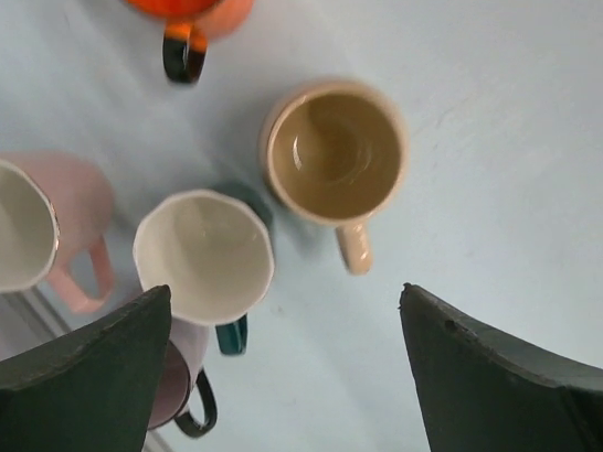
Q1. What depth would a depth sensor at the camera report for the surface at x=457, y=97? In m, please.
A1. 0.342 m.

Q2. The surface at x=91, y=283 — depth? In m, please.
A2. 0.374 m.

Q3. From where this photo was taken, how far away is the surface at x=326, y=411? In m, please.
A3. 0.401 m.

